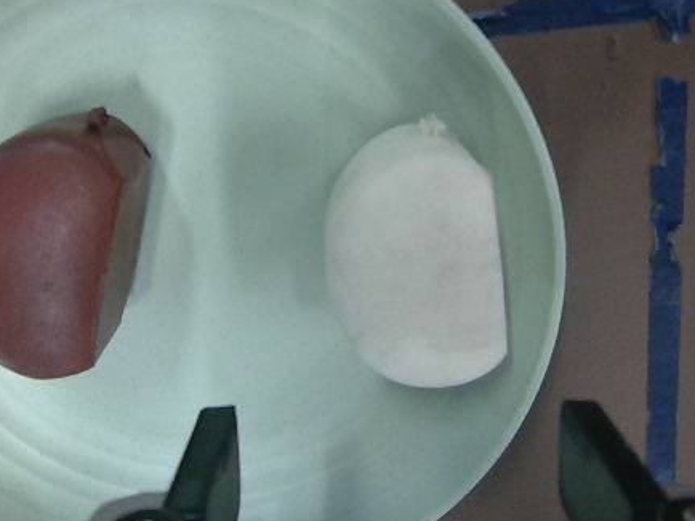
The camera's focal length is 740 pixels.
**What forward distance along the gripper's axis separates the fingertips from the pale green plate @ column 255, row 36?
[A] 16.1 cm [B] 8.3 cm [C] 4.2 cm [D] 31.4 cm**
C

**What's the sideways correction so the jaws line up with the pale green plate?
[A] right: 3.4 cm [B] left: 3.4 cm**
B

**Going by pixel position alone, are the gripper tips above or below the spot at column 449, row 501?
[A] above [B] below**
A

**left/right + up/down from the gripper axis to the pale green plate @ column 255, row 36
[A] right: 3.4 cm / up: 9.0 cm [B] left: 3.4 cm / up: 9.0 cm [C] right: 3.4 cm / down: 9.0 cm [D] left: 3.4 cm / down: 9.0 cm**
B

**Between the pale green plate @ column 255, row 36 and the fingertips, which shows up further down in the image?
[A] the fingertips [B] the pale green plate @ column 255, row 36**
A

